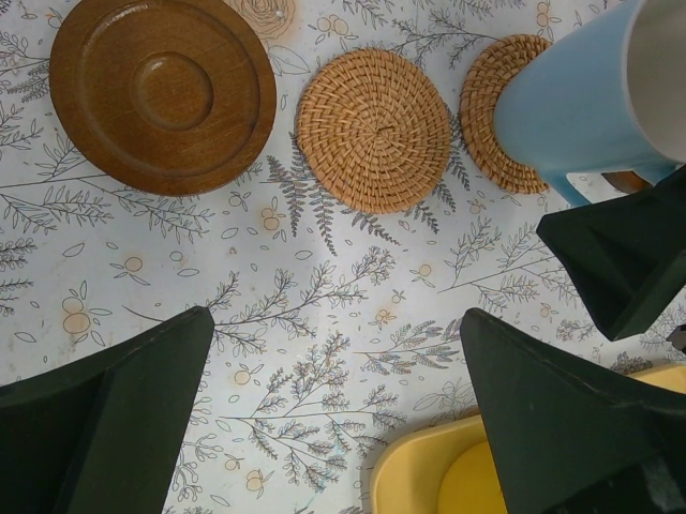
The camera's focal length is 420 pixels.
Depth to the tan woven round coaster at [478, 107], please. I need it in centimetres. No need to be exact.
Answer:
27 cm.
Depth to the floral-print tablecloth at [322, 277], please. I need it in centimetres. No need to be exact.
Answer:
About 26 cm.
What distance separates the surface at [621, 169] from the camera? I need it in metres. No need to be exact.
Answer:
Estimated at 0.22 m.
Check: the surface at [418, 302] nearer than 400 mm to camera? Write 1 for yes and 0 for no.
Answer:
1
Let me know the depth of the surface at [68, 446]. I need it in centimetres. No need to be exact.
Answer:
Estimated at 7 cm.
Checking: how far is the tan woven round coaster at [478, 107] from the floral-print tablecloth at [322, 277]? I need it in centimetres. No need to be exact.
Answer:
It comes to 15 cm.
